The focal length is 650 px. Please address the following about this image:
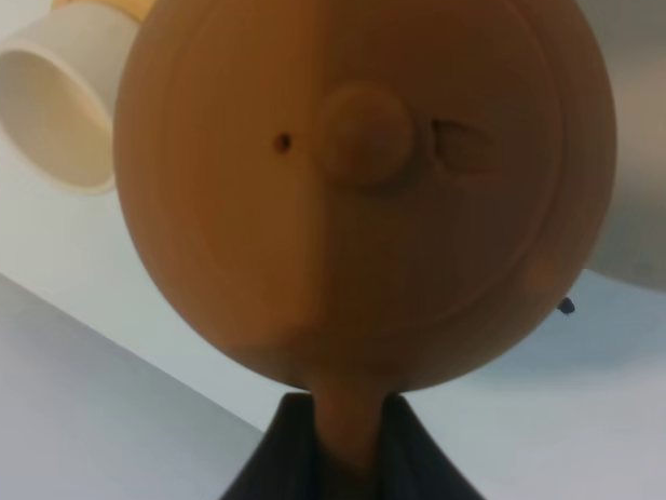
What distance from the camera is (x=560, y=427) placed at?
287mm

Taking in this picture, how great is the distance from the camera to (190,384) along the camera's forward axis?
0.383m

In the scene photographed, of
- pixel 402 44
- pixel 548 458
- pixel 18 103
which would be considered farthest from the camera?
pixel 548 458

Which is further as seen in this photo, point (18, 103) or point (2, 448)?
point (2, 448)

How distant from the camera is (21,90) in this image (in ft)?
0.719

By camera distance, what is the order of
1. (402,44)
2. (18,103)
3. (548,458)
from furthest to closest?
1. (548,458)
2. (18,103)
3. (402,44)

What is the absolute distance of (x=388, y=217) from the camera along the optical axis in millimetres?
90

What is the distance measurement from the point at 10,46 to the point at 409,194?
0.159 metres

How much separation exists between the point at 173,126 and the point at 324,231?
0.085ft

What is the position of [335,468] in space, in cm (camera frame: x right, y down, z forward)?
(0.0, 3.1, 9.4)

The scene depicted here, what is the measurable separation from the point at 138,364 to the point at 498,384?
20.9cm

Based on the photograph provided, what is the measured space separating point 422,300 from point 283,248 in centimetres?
2.1

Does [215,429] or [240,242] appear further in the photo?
[215,429]

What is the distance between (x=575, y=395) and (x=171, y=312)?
0.650ft

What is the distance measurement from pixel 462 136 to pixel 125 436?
0.342 metres

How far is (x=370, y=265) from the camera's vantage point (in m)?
0.091

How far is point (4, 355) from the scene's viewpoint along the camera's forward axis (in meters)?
0.389

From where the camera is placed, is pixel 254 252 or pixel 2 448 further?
pixel 2 448

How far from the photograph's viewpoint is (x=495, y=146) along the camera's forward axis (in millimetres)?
92

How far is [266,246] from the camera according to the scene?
0.091m

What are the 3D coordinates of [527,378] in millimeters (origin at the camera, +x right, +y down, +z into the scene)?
(80, 53, 274)

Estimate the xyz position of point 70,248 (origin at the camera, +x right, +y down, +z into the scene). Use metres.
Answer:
(-0.135, -0.001, 0.339)

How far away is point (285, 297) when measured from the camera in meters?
0.092
